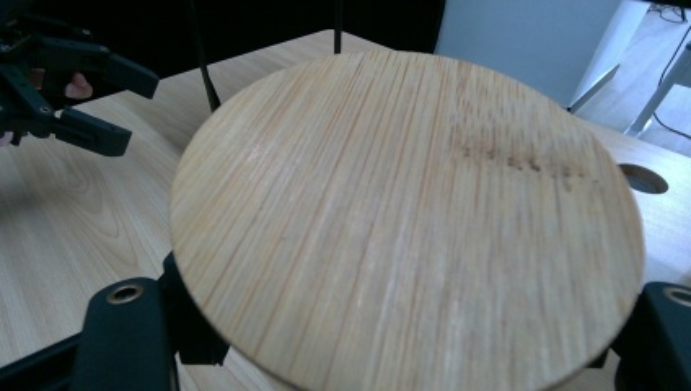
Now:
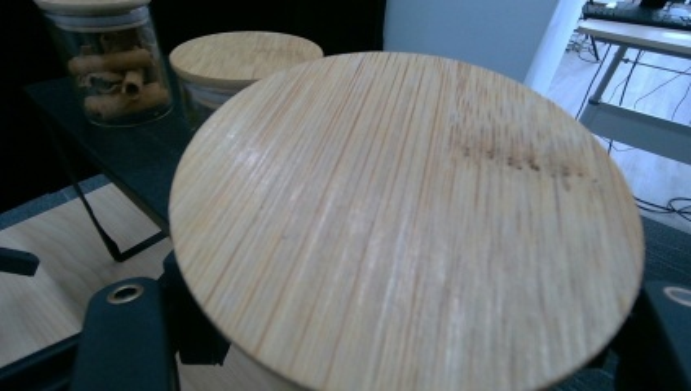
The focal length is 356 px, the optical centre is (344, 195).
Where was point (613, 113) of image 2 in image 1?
out of view
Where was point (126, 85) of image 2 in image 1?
out of view
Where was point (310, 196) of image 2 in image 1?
moved
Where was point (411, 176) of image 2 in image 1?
moved
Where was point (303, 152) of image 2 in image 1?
moved
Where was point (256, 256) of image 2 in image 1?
moved
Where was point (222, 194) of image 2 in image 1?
moved
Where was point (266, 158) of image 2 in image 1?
moved
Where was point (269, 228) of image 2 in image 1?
moved
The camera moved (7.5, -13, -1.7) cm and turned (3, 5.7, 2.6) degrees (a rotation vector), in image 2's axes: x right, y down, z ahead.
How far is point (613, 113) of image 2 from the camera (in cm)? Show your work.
Same point in image 1: out of view, so can't triangulate
Estimated depth ≈ 135.5 cm
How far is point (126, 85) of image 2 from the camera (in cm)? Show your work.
Same point in image 1: out of view, so can't triangulate
Estimated depth ≈ 22.9 cm
